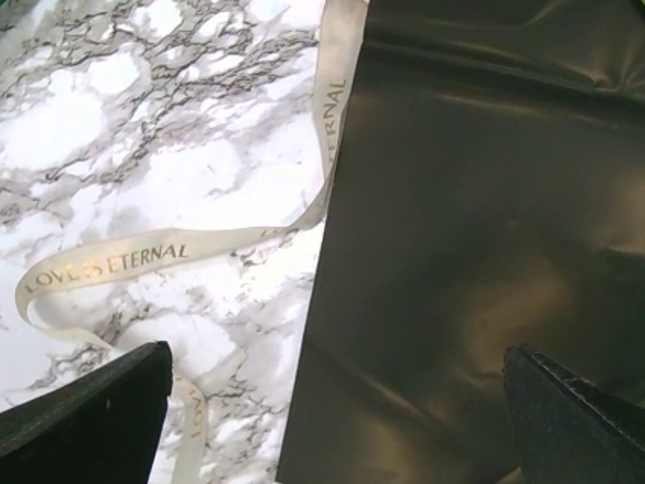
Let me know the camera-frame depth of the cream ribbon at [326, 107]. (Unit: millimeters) about 347 millimeters
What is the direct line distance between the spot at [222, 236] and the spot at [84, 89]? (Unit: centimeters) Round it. about 12 centimeters
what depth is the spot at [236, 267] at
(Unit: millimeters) about 360 millimeters
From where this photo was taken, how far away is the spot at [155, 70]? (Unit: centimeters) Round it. about 37 centimeters
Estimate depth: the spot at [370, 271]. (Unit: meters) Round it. about 0.34 meters
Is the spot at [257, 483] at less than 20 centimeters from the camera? nope
